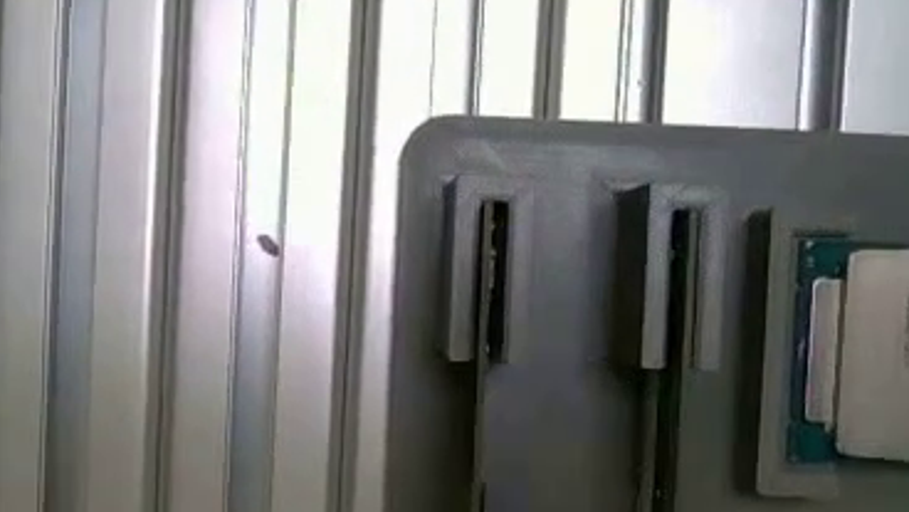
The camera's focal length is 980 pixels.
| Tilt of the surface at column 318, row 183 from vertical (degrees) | 90 |
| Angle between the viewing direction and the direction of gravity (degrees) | 6 |
